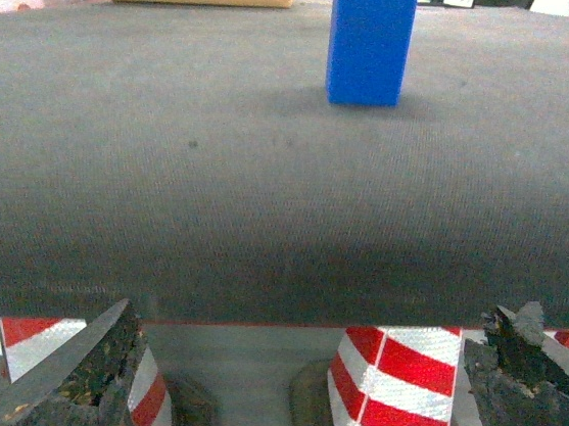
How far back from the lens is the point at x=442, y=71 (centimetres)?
37.3 cm
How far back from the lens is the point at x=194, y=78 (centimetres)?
32.6 cm
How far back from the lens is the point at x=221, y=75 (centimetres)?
33.5 cm
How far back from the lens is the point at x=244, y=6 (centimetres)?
106.5 cm
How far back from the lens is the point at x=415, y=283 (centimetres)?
18.3 cm
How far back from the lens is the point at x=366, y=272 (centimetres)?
18.0 cm
